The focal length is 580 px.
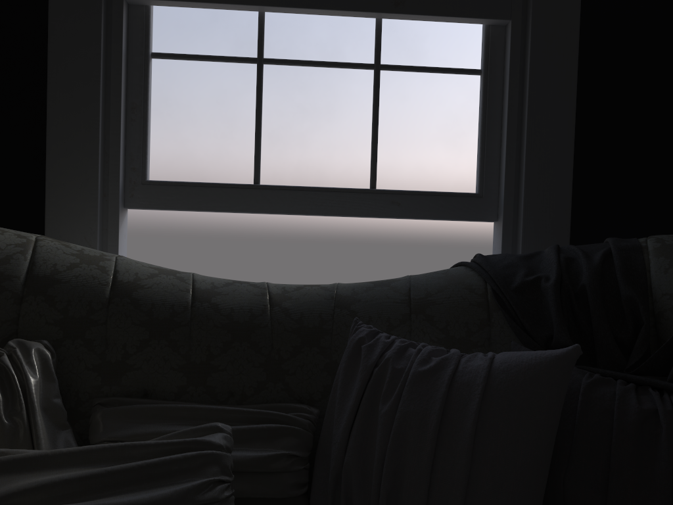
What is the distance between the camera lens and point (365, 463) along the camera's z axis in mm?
1230

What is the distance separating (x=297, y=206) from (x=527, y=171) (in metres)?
0.83

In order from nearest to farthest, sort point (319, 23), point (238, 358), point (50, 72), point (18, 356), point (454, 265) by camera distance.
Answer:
point (18, 356)
point (238, 358)
point (454, 265)
point (50, 72)
point (319, 23)

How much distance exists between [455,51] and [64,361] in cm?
168

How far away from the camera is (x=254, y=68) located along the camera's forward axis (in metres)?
2.12

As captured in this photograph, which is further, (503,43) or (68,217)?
(503,43)

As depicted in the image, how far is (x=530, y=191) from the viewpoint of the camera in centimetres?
208

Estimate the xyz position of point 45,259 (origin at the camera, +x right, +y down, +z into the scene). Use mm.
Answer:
(-756, -12, 1511)

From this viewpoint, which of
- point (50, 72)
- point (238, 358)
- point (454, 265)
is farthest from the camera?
point (50, 72)

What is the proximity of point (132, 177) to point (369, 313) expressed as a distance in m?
1.06

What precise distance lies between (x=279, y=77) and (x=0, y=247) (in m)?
1.11

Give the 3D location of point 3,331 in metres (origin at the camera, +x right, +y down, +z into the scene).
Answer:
(-0.81, 0.16, 1.41)

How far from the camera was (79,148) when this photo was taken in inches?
78.2

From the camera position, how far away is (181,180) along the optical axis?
2.12 meters

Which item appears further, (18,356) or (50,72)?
(50,72)

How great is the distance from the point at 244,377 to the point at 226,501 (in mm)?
388

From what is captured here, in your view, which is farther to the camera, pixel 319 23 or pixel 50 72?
pixel 319 23

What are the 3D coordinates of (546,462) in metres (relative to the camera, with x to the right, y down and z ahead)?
(0.42, 0.40, 1.16)

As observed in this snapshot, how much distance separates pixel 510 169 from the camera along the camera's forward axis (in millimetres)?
2106

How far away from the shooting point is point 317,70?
2132 mm

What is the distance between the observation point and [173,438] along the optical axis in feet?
4.00

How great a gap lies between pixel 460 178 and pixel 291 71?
74cm

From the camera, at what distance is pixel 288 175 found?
2140 mm
